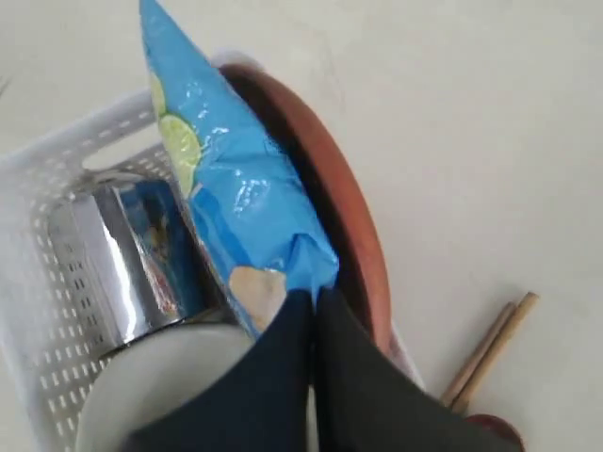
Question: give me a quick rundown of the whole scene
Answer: A white plastic basket sits on a pale surface, holding a shiny blue packet, a silver cylindrical container, a white rounded item and a brown round-edged item. To the right of the basket are thin wooden stick-like pieces and a reddish-brown object. Dark gripper fingers reach in from the bottom edge.

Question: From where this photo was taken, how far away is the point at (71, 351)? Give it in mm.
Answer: About 220 millimeters.

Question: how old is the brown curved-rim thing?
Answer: Can't tell its age from a photo.

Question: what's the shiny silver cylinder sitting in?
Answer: In the white plastic basket

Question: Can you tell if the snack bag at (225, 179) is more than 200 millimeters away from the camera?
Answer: no

